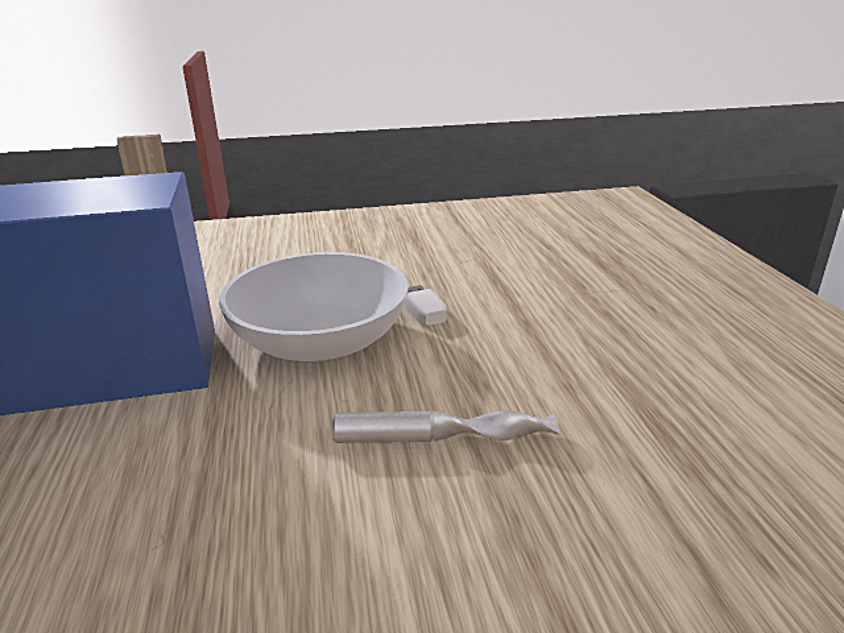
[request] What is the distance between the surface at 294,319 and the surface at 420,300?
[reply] 6.9 cm
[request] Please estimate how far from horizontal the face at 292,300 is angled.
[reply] 40°
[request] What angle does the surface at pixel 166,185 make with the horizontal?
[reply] 0°
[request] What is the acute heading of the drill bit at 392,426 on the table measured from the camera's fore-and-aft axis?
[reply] 89°
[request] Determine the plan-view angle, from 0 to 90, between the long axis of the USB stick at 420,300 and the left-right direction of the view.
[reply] 68°
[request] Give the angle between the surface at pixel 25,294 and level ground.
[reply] 90°
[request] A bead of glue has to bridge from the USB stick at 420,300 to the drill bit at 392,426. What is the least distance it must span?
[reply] 8.6 cm
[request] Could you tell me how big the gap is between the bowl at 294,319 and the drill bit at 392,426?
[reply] 3.7 cm
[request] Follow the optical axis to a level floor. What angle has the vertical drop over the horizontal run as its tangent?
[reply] 28°
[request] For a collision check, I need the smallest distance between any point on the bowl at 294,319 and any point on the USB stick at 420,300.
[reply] 1.2 cm
